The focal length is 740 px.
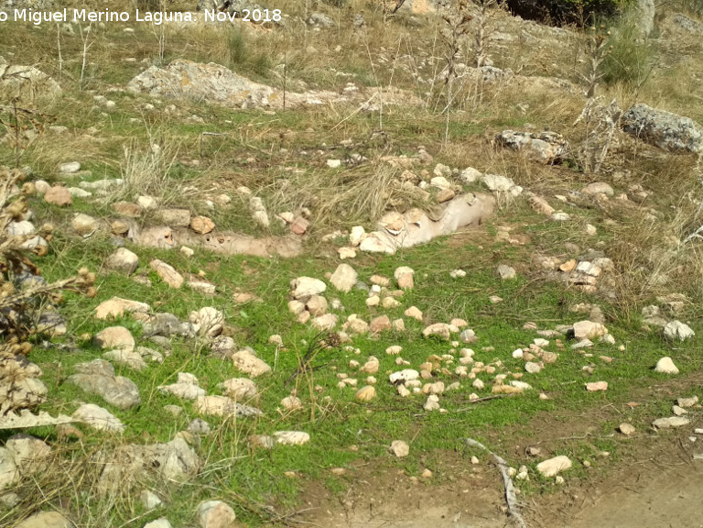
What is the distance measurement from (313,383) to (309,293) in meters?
0.80

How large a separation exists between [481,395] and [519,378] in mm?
268

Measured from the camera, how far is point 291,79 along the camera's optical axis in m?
7.95

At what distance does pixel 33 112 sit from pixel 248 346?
2153 mm

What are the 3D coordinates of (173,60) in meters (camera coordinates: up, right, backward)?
(2.04, -1.78, -7.54)

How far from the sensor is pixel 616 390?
3.32 metres

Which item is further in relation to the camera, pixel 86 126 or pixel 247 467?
pixel 86 126

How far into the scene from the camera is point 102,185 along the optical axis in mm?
4479

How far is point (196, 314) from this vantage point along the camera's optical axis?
3512 mm

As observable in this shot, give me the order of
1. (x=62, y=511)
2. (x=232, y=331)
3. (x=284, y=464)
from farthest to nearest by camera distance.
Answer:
1. (x=232, y=331)
2. (x=284, y=464)
3. (x=62, y=511)

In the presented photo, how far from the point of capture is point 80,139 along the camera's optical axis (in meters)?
5.08

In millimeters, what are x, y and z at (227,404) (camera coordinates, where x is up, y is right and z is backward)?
(-539, -474, -2880)

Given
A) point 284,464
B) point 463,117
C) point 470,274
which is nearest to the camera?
point 284,464

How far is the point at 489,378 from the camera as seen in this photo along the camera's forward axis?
134 inches

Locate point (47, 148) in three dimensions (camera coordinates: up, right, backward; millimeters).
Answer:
(726, -1905, -4774)

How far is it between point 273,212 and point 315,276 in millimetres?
610

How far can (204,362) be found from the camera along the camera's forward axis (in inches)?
127

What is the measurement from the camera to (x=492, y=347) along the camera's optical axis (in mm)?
3685

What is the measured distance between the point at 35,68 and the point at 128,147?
5.78ft

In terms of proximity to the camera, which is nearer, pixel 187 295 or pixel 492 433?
pixel 492 433

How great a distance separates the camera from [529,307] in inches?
162

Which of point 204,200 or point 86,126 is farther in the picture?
point 86,126

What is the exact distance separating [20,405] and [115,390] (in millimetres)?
521
